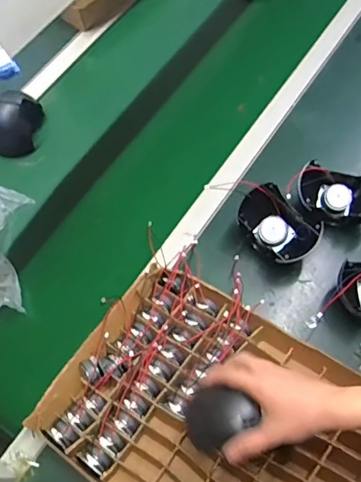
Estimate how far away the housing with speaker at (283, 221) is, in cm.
71.7
